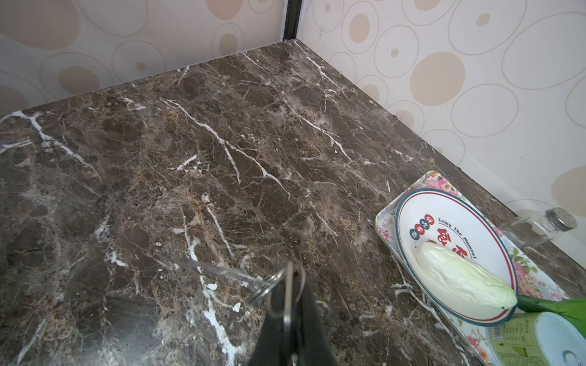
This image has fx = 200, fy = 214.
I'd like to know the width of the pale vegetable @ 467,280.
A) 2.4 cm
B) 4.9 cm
B)

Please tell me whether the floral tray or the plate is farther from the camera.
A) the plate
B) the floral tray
A)

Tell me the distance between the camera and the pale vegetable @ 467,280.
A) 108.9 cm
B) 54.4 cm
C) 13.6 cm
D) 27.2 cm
D)

